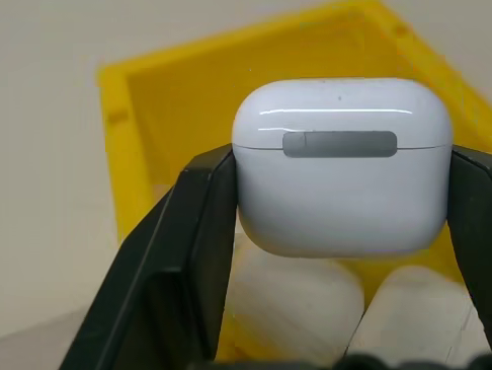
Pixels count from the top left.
Set the gripper width for the white case: how wide is it?
[1] 0.012m
[2] 0.023m
[3] 0.046m
3
